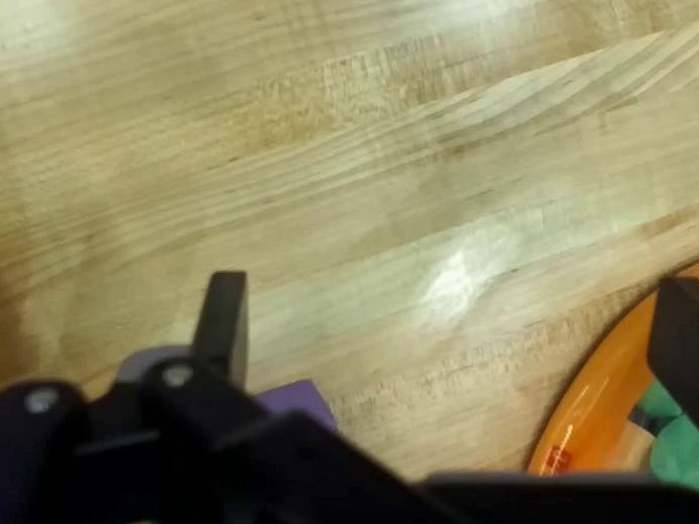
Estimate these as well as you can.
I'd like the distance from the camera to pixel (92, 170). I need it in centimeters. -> That's 26.0 centimeters.
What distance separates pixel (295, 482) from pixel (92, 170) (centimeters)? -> Looks like 20.2 centimeters.
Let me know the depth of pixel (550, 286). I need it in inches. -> About 13.0 inches from the camera.
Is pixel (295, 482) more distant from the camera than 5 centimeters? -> Yes.
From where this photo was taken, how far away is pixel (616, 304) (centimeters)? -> Roughly 34.2 centimeters.
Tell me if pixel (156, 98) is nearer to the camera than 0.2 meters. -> No.
